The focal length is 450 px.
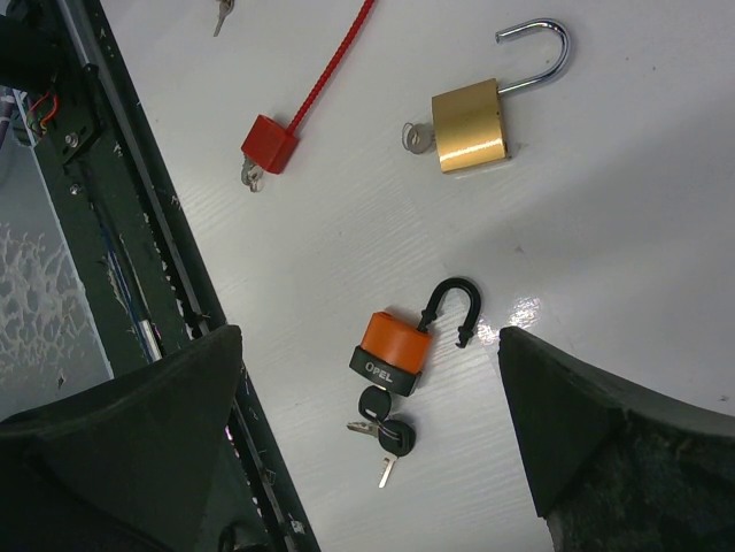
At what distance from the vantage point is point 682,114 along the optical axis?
23.0cm

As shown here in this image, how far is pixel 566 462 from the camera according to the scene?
98 millimetres

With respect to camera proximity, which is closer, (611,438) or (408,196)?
(611,438)

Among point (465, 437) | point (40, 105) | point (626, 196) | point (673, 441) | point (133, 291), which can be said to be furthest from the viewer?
point (40, 105)

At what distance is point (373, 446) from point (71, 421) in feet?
0.904

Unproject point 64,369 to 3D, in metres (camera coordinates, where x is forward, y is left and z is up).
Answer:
(0.489, 0.337, -0.097)

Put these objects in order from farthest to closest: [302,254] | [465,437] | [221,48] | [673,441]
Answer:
[221,48] > [302,254] > [465,437] > [673,441]

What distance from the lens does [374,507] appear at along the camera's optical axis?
327 millimetres

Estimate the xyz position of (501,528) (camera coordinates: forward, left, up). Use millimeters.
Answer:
(285, -83, -158)

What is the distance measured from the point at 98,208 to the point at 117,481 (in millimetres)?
448

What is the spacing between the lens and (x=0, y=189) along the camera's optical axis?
1.727 feet

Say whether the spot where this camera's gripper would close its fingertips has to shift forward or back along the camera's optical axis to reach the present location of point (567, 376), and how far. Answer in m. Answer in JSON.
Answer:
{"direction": "back", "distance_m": 0.051}

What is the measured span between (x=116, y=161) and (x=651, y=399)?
479 mm

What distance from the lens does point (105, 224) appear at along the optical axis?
444mm

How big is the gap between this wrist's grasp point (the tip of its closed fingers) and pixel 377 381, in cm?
15.0

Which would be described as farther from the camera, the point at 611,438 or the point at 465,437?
the point at 465,437

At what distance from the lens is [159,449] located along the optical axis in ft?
0.304

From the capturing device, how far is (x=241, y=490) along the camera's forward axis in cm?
38.3

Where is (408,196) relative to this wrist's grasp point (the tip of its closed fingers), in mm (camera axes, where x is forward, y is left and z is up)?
(151, -25, 75)

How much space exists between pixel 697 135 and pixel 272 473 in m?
0.385

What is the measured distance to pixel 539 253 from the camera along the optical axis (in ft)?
0.872

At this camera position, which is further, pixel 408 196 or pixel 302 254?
pixel 302 254

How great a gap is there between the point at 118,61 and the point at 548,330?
18.16 inches

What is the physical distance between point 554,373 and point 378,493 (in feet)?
0.854

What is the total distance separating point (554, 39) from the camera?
10.03 inches

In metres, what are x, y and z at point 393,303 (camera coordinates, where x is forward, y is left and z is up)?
(0.310, -0.015, -0.015)

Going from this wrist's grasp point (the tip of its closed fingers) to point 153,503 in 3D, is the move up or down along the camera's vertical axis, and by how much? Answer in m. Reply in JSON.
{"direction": "down", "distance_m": 0.026}
